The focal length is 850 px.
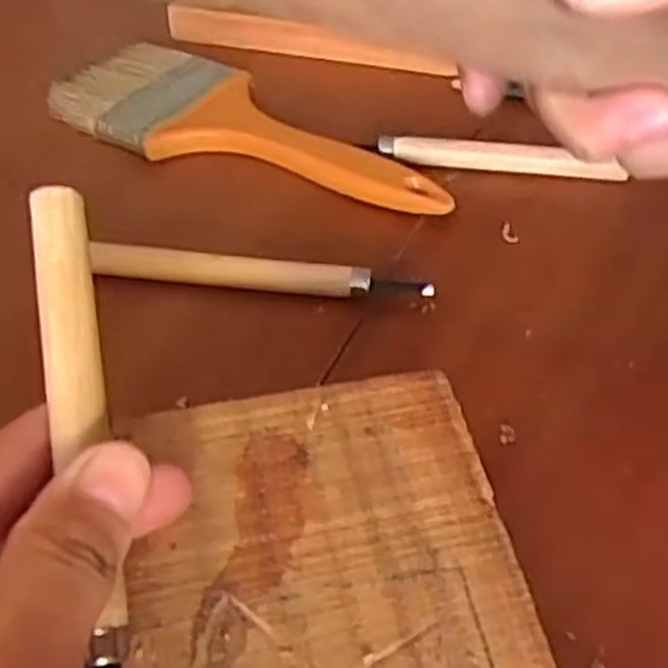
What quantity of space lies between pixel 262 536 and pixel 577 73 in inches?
5.59

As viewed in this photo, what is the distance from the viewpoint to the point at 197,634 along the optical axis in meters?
0.183

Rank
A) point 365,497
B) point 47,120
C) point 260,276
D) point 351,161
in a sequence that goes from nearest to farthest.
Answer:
point 365,497, point 260,276, point 351,161, point 47,120

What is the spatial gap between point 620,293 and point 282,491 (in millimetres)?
163

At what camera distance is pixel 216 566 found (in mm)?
194

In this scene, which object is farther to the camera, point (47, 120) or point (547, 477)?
point (47, 120)

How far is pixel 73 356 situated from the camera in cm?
18.9

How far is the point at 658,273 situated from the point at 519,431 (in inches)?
3.77

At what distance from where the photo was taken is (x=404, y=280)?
308mm

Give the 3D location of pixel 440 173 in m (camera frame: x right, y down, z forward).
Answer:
(0.046, -0.069, 0.362)

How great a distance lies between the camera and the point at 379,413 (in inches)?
8.77

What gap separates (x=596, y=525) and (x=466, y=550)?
67 millimetres

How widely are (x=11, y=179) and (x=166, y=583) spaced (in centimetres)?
23.9

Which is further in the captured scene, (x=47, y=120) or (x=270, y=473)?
(x=47, y=120)

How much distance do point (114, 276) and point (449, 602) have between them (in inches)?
7.48

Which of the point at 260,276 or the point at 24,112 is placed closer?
the point at 260,276

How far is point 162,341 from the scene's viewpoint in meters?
0.320

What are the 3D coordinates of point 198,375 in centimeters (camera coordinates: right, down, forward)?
(-4.9, 1.5, 31.8)

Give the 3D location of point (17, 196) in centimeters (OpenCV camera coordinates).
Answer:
(-13.3, -5.8, 37.1)

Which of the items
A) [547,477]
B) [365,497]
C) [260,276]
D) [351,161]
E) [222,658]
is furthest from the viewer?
[351,161]

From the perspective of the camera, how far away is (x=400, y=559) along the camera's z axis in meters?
0.193

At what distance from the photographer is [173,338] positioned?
320 mm

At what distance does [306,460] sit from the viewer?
213 mm
